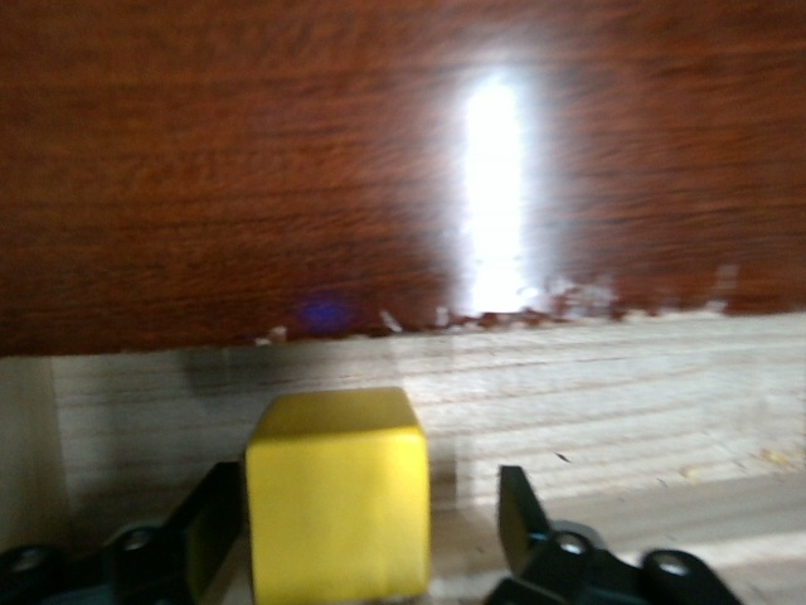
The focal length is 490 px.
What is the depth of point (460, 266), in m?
0.10
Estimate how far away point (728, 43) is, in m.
0.10
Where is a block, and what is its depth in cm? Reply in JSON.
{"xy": [336, 459], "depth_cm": 12.8}
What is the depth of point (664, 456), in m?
0.20
